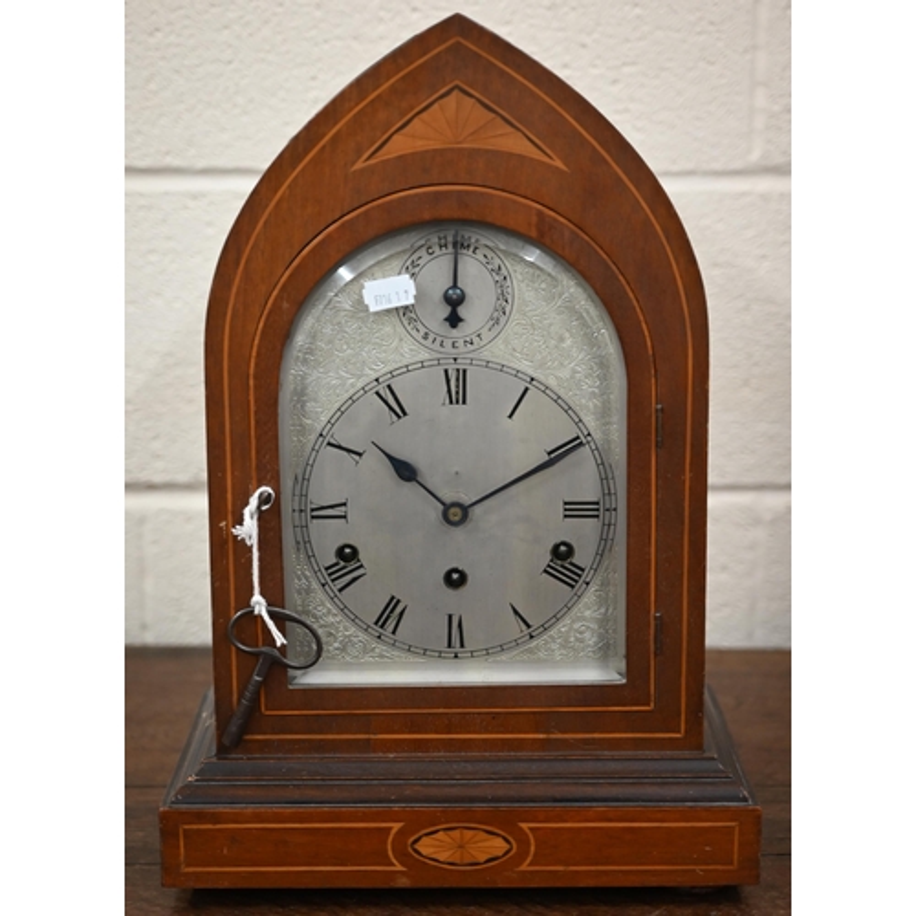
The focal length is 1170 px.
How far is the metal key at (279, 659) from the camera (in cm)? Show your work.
Opposite edges: (320, 635), (221, 740)
True size ≈ 10.9 cm
Size in the image = √((320 − 221)² + (740 − 635)²) = 144 px
Depth = focal length × true size ÷ size in the image = 1170 × 10.9 ÷ 144 = 88.6 cm
